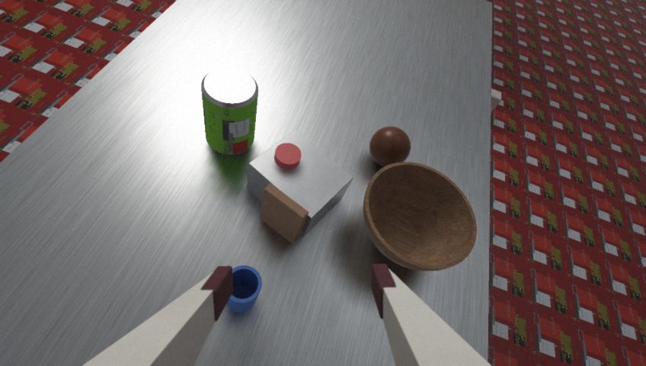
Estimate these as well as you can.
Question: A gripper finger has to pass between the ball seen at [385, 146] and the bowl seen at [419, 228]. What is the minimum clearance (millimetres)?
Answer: 39 millimeters

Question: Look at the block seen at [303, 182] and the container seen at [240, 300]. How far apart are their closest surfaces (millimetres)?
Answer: 93 millimeters

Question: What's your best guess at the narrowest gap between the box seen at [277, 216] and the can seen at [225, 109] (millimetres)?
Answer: 105 millimeters

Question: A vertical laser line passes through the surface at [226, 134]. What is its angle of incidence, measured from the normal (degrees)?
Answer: 90°

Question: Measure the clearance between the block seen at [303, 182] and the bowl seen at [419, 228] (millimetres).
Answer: 24 millimeters

